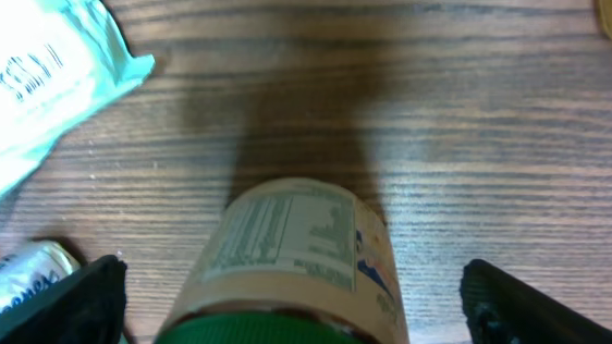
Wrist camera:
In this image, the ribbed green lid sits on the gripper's left.
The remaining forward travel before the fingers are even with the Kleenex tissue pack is 2.8 cm.
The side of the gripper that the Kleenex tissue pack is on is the left.
